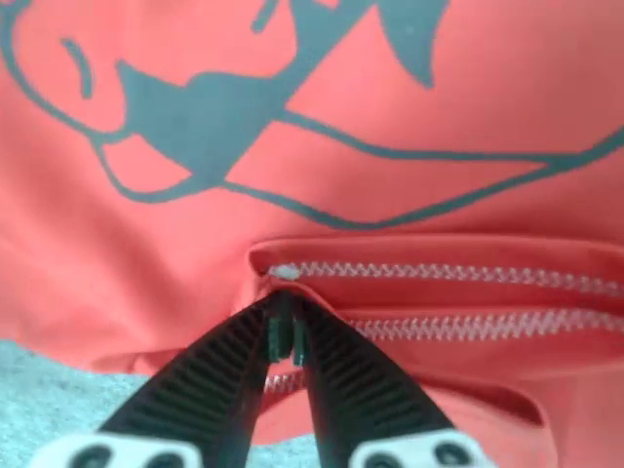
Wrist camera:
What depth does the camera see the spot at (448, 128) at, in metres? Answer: 0.087 metres
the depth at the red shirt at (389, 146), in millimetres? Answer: 91 millimetres
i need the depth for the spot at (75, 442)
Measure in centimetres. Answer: 7.1 centimetres
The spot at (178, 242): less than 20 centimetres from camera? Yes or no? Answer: yes
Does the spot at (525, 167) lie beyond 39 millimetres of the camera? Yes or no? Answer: yes
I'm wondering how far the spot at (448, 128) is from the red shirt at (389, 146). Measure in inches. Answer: 0.5 inches
